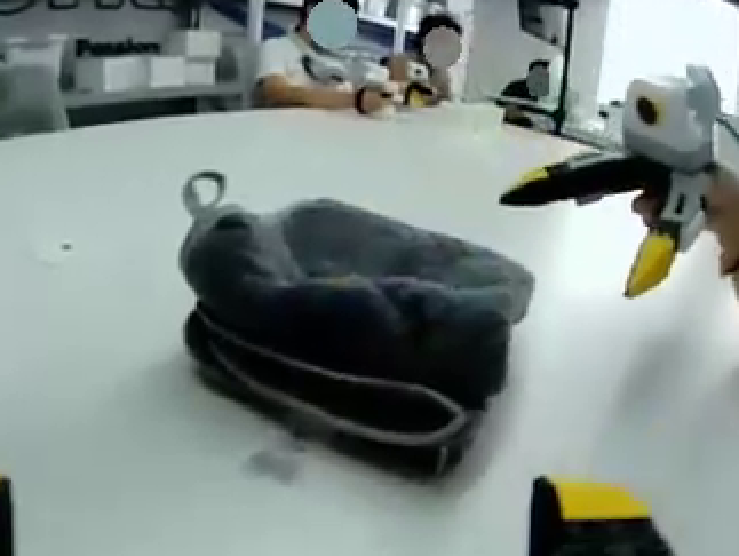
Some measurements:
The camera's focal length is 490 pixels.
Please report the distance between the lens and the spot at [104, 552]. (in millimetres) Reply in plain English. Judging by eye, the spot at [104, 552] is 148 mm from the camera.
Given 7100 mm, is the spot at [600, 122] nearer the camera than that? Yes.
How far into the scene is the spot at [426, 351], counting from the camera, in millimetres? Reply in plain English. Measured from the camera, the spot at [426, 351] is 204 mm away.
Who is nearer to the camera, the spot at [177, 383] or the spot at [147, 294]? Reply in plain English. Of the spot at [177, 383] and the spot at [147, 294], the shallower in depth is the spot at [177, 383].
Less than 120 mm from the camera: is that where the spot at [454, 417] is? No.
